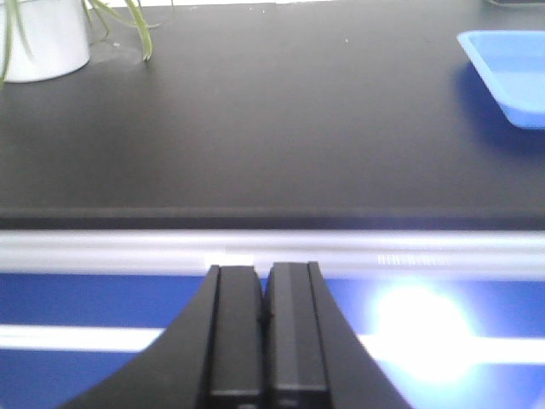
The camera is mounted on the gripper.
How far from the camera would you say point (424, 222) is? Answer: 34.7 centimetres
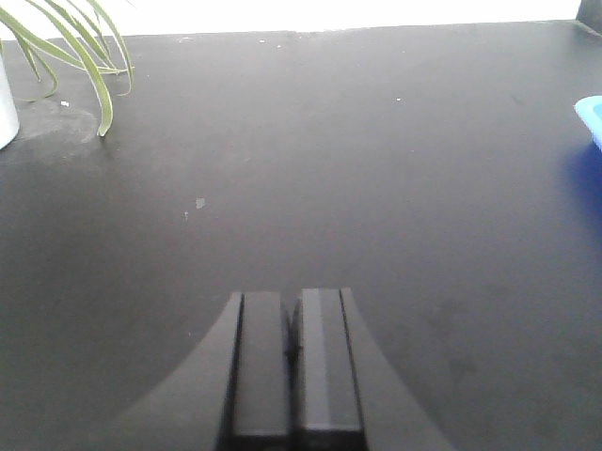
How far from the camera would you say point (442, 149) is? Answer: 43.6 centimetres
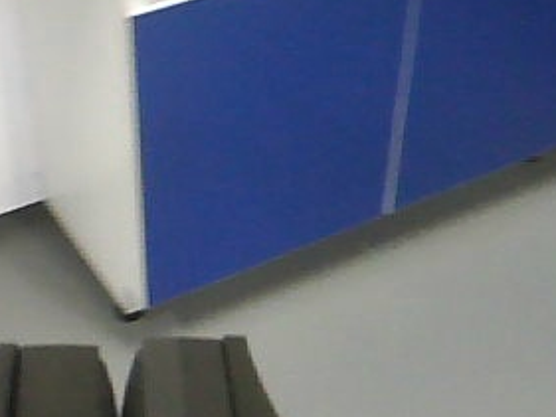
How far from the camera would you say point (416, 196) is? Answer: 145.3 centimetres
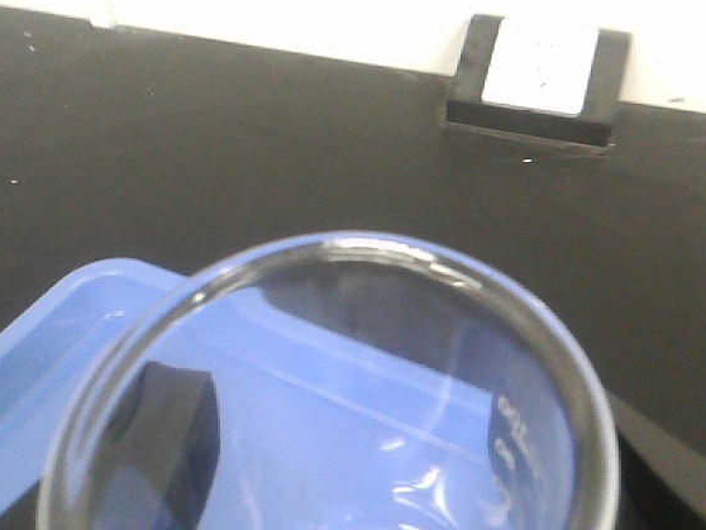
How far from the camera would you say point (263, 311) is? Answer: 10.5 centimetres
